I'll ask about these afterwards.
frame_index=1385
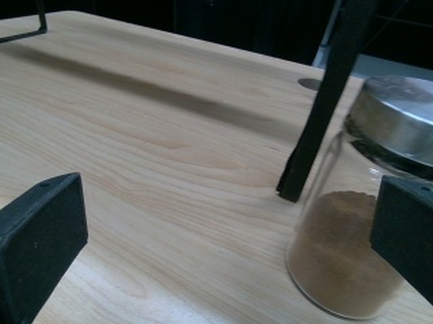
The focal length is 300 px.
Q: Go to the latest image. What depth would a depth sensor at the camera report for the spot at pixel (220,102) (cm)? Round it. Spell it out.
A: thirty-four centimetres
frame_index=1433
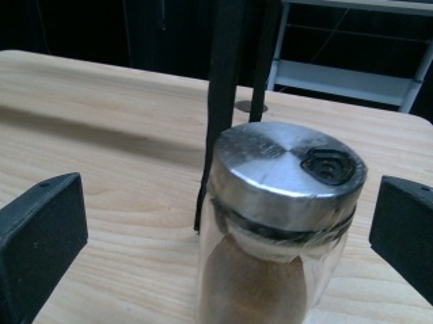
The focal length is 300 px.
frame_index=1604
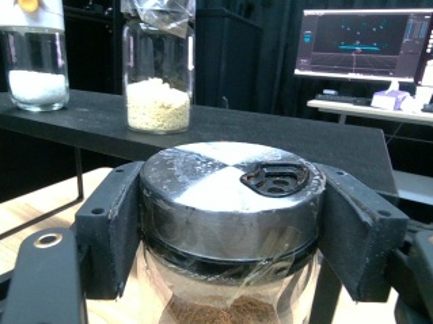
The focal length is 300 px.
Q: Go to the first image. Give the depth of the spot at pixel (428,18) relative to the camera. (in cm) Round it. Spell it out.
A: one hundred fifty centimetres
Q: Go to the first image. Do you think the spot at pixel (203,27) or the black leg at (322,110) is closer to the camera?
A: the black leg at (322,110)
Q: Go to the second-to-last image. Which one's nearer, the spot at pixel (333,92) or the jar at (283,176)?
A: the jar at (283,176)
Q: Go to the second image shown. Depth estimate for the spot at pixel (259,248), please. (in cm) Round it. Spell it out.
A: ten centimetres
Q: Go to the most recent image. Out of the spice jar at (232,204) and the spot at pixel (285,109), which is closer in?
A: the spice jar at (232,204)
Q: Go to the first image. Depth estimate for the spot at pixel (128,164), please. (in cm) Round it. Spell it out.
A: twenty-three centimetres
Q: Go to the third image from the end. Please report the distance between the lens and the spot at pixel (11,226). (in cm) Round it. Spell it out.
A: six centimetres
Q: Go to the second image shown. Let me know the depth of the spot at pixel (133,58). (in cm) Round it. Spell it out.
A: one hundred forty-nine centimetres
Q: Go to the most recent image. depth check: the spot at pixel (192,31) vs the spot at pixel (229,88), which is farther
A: the spot at pixel (229,88)
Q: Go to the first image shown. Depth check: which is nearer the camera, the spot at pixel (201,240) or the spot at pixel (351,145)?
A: the spot at pixel (351,145)
